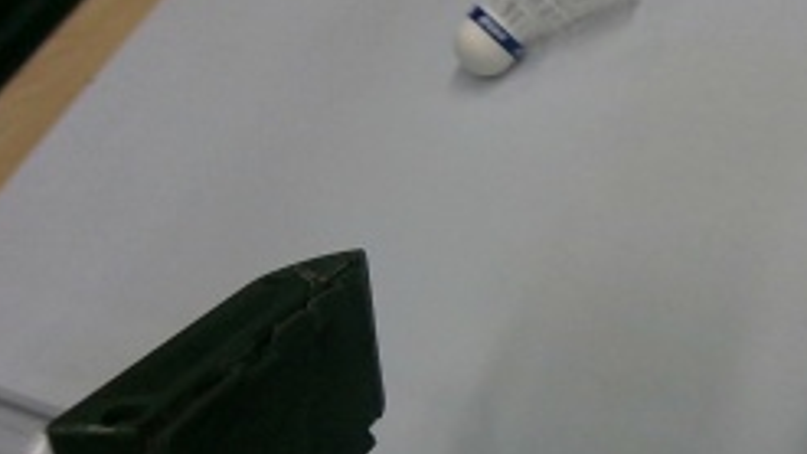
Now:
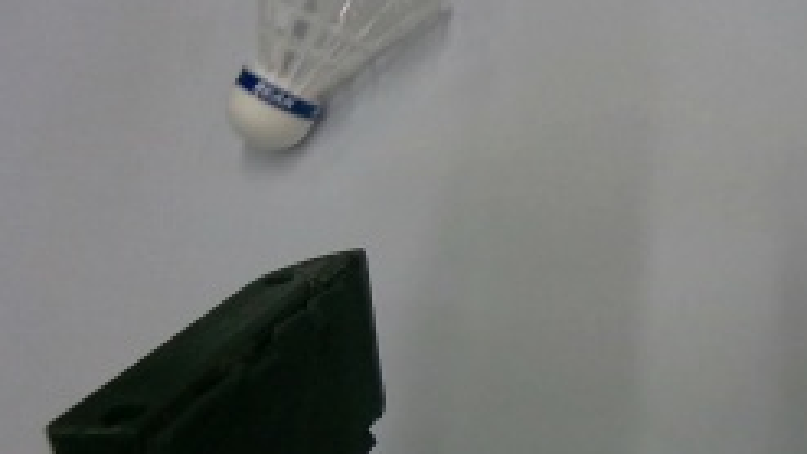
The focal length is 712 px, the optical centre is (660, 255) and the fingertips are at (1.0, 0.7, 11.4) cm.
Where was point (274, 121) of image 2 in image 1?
[487, 50]
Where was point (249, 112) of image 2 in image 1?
[471, 38]
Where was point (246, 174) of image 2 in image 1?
[452, 92]
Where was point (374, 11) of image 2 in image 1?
out of view
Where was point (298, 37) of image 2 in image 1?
out of view
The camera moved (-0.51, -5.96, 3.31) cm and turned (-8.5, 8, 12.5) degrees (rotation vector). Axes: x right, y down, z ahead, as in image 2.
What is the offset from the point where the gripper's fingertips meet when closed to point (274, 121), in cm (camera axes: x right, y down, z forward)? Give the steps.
Match in image 1: (487, 50)
Lens distortion: small
Corrected for the turn = (487, 50) rotated by (8.5, -8, -12.5) degrees = (307, -24)
Parallax in y = -24 - 121 = -145 px
Pixels from centre = -24 - 255 = -279 px
Depth = (focal length * move down - pixels from centre * move ahead) / parallax = (712 * (-5.96) - (-279) * 3.31) / (-145) = (-4243.52 - (-923.49)) / (-145) = -3320.03 / (-145) = 22.9 cm
Right of the camera = (x - centre x) * depth / focal length = (274 - 660) * 22.9 / 712 = -12.4 cm
Down from the camera = (y - centre y) * depth / focal length = (121 - 255) * 22.9 / 712 = -4.3 cm
Offset = (right, down, depth) - fingertips = (-12.4, -4.3, 22.9) - (1.0, 0.7, 11.4) = (-13.4, -5.0, 11.5) cm
Is that point where the fingertips would close? no
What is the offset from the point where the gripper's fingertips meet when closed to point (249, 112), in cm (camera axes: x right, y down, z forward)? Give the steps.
Match in image 1: (471, 38)
Lens distortion: small
Corrected for the turn = (471, 38) rotated by (8.5, -8, -12.5) degrees = (285, -35)
Parallax in y = -35 - 112 = -147 px
Pixels from centre = -35 - 255 = -290 px
Depth = (focal length * move down - pixels from centre * move ahead) / parallax = (712 * (-5.96) - (-290) * 3.31) / (-147) = (-4243.52 - (-959.9)) / (-147) = -3283.62 / (-147) = 22.3 cm
Right of the camera = (x - centre x) * depth / focal length = (249 - 660) * 22.3 / 712 = -12.9 cm
Down from the camera = (y - centre y) * depth / focal length = (112 - 255) * 22.3 / 712 = -4.5 cm
Offset = (right, down, depth) - fingertips = (-12.9, -4.5, 22.3) - (1.0, 0.7, 11.4) = (-13.9, -5.2, 10.9) cm
Is that point where the fingertips would close? no
